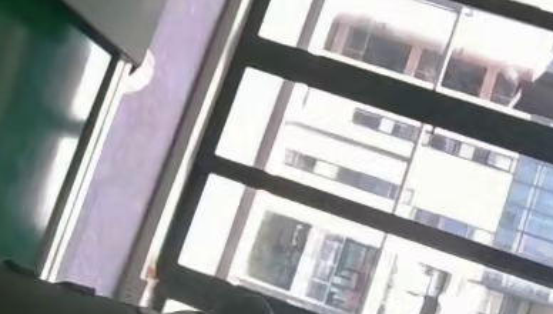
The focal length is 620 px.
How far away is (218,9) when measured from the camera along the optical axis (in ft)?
7.000

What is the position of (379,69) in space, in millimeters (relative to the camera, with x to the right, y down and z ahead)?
(366, -305, 2139)

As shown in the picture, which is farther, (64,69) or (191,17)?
(191,17)

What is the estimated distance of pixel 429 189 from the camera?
2004 mm

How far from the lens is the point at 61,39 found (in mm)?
649

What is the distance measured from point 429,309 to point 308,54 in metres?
0.962

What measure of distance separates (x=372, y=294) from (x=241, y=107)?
786 millimetres

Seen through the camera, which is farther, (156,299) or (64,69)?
(156,299)

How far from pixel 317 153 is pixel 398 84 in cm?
36.4

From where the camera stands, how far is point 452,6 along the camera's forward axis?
2136 mm

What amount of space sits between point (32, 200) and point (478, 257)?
1.568 m

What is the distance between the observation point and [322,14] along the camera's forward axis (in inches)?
87.02

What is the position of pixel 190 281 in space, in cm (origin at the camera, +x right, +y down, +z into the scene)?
(-28.7, 42.6, 211.1)

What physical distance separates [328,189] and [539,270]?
0.738 meters

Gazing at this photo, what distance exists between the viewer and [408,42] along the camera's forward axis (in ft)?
7.006

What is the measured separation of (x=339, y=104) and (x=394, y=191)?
354mm

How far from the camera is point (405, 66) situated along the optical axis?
2.118m

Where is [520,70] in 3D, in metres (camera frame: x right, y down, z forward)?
(0.835, -0.295, 2.033)

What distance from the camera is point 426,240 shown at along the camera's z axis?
1968 mm

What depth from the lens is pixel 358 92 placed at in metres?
2.114
